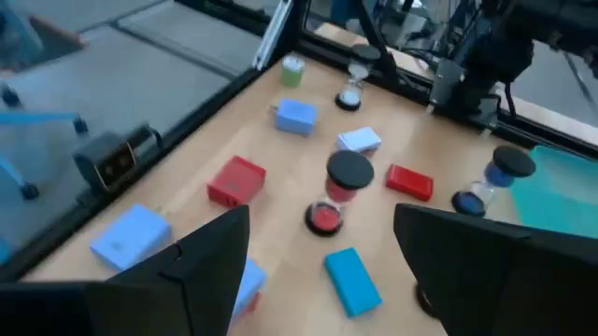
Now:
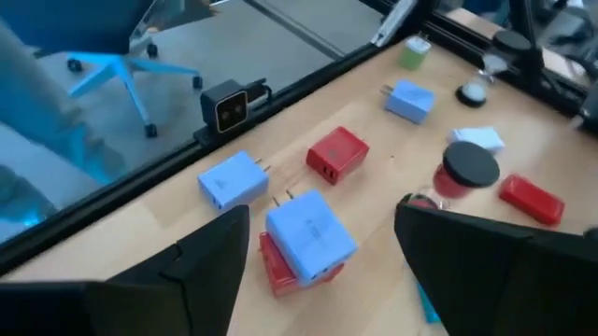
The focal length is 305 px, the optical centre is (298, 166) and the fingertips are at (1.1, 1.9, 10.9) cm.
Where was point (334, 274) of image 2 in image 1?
[255, 304]
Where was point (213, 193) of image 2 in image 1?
[110, 258]
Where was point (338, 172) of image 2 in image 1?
[241, 201]
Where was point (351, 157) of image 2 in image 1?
[251, 184]
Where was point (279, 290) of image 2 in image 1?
out of view
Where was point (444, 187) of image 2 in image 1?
[335, 193]
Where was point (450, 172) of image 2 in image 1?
[336, 181]
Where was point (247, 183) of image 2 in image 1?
[147, 236]
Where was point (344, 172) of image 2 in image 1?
[246, 200]
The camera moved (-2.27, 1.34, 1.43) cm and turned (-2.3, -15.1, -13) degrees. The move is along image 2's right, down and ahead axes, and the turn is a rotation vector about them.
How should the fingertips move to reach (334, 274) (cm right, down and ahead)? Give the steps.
In image 1: (255, 304)
Lens distortion: small
Corrected for the turn = (255, 304) rotated by (2.3, 15.1, 13) degrees = (307, 284)
Parallax in x = 307 - 334 = -27 px
Pixels from centre = 307 - 298 = 9 px
Depth = (focal length * move right - pixels from centre * move ahead) / parallax = (305 * (-2.27) - 9 * 1.43) / (-27) = (-692.35 - 12.87) / (-27) = -705.22 / (-27) = 26.1 cm
Right of the camera = (x - centre x) * depth / focal length = (334 - 298) * 26.1 / 305 = 3.1 cm
Down from the camera = (y - centre y) * depth / focal length = (274 - 166) * 26.1 / 305 = 9.2 cm
Offset = (right, down, depth) - fingertips = (3.1, 9.2, 26.1) - (1.1, 1.9, 10.9) = (2.0, 7.3, 15.2) cm
Would closing now pinch that exact spot? no
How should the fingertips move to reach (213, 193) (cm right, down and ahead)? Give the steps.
In image 1: (110, 258)
Lens distortion: small, but the point shifts too little to triangulate reliably
Depth by eye ~ 28.6 cm
Right of the camera = (x - centre x) * depth / focal length = (213 - 298) * 28.6 / 305 = -8.0 cm
Down from the camera = (y - centre y) * depth / focal length = (193 - 166) * 28.6 / 305 = 2.5 cm
Offset = (right, down, depth) - fingertips = (-8.0, 2.5, 28.6) - (1.1, 1.9, 10.9) = (-9.1, 0.6, 17.7) cm
Would closing now pinch that exact spot? no
